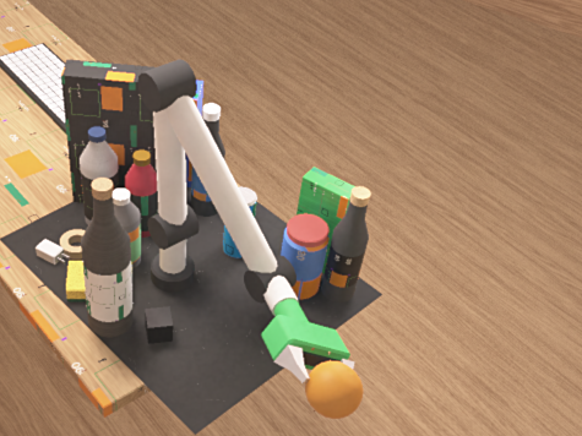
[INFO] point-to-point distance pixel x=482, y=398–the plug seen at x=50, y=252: 143 cm
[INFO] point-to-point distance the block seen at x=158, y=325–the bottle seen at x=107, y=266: 15 cm
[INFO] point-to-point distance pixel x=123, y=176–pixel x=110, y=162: 9 cm
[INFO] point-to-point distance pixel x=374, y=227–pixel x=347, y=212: 153 cm
